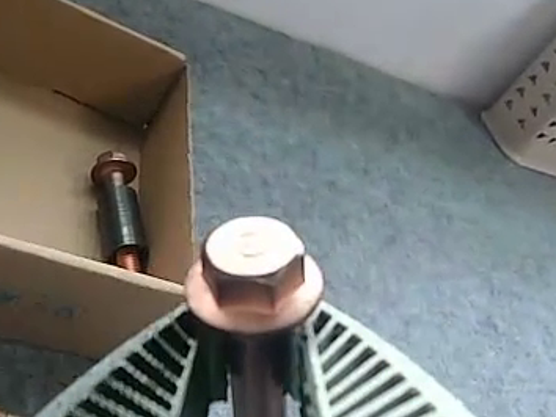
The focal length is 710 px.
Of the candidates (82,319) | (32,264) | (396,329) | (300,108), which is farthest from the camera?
(300,108)

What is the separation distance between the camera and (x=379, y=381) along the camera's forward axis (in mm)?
101

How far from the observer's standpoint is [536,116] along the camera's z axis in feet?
2.16

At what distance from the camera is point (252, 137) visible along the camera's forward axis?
438 millimetres

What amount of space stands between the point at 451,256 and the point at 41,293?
1.000 feet

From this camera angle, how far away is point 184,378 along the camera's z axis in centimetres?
10.6

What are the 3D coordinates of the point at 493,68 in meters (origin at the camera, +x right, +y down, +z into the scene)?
(0.203, -0.132, 0.667)

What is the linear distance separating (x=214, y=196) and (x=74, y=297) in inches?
5.62

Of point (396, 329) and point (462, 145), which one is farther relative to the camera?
point (462, 145)

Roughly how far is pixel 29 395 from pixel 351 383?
0.601 ft

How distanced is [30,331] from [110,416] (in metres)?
0.17

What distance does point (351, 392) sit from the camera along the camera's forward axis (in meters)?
0.10

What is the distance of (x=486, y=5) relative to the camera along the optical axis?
1.982ft

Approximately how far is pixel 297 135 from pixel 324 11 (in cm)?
14.2

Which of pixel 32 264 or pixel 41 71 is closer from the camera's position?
pixel 32 264

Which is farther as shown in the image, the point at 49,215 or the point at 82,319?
the point at 49,215

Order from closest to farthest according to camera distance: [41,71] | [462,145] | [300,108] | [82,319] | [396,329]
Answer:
[82,319], [41,71], [396,329], [300,108], [462,145]

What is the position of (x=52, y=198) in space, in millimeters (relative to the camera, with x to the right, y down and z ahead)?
(-99, -5, 314)

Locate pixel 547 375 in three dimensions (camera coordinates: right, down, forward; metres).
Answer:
(0.168, 0.104, 0.443)

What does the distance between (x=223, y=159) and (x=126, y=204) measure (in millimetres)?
103

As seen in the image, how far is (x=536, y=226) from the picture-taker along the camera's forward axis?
0.58 m

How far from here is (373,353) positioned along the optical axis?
108 mm

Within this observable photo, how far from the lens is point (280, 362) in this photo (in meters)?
0.12
